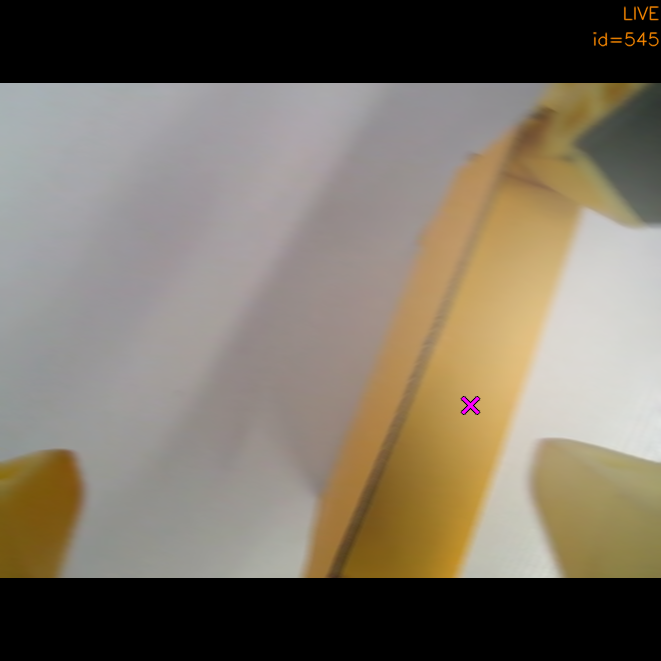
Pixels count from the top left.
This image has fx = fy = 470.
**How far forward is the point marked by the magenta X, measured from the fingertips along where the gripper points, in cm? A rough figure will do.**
6 centimeters

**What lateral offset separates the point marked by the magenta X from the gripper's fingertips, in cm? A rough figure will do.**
6 centimeters to the right

